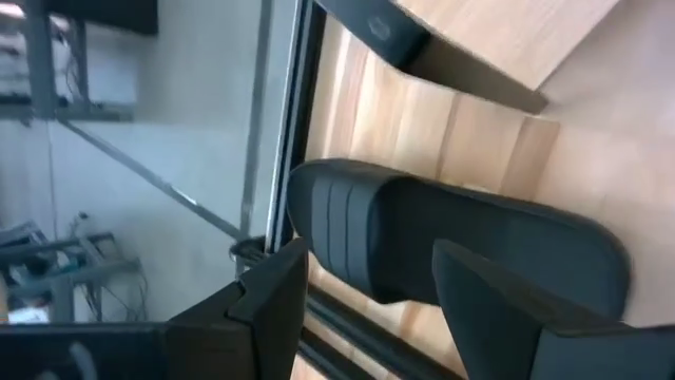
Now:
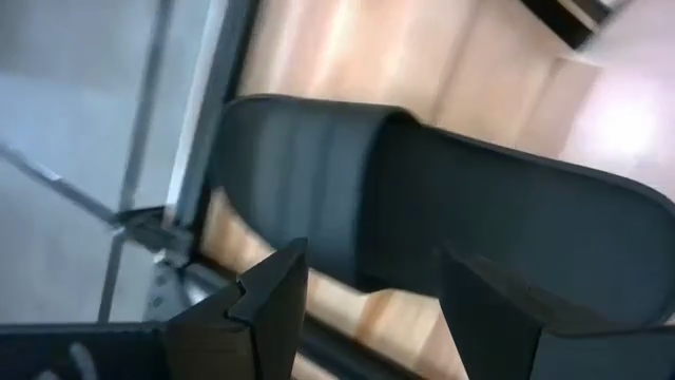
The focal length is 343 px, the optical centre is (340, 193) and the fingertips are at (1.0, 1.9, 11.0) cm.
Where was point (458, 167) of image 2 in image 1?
[448, 210]
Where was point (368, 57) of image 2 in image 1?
[386, 127]
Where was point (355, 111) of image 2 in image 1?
[367, 179]
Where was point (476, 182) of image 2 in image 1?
[462, 220]
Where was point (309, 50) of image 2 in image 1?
[346, 124]
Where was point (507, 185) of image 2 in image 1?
[485, 221]
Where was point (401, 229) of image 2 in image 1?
[412, 257]
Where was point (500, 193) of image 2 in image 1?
[480, 228]
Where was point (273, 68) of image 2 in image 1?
[325, 137]
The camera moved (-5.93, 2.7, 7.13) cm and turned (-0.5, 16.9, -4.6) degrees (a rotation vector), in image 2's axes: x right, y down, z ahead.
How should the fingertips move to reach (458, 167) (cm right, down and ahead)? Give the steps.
Same point in image 1: (448, 210)
Lens distortion: small
Without the rotation = (448, 210) rotated by (0.5, -16.9, 4.6) degrees = (342, 211)
Shift in x = 342 - 458 = -116 px
Pixels from centre = 342 - 340 = 2 px
Depth = (focal length × move right - pixels from centre × move ahead) / shift = (343 × (-5.93) - 2 × 7.13) / (-116) = (-2033.99 - 14.26) / (-116) = -2048.25 / (-116) = 17.7 cm
Right of the camera = (x - centre x) × depth / focal length = (458 - 340) × 17.7 / 343 = 6.1 cm
Down from the camera = (y - centre y) × depth / focal length = (167 - 193) × 17.7 / 343 = -1.3 cm
From the fingertips = (right, down, depth) - fingertips = (6.1, -1.3, 17.7) - (1.0, 1.9, 11.0) = (5.1, -3.2, 6.7) cm
Between the fingers? no
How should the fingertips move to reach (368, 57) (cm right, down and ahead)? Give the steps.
Same point in image 1: (386, 127)
Lens distortion: small
Without the rotation = (386, 127) rotated by (0.5, -16.9, 4.6) degrees = (290, 124)
Shift in x = 290 - 368 = -78 px
Pixels from centre = 290 - 340 = -50 px
Depth = (focal length × move right - pixels from centre × move ahead) / shift = (343 × (-5.93) - (-50) × 7.13) / (-78) = (-2033.99 - (-356.5)) / (-78) = -1677.49 / (-78) = 21.5 cm
Right of the camera = (x - centre x) × depth / focal length = (368 - 340) × 21.5 / 343 = 1.8 cm
Down from the camera = (y - centre y) × depth / focal length = (57 - 193) × 21.5 / 343 = -8.5 cm
From the fingertips = (right, down, depth) - fingertips = (1.8, -8.5, 21.5) - (1.0, 1.9, 11.0) = (0.8, -10.4, 10.5) cm
Between the fingers? no
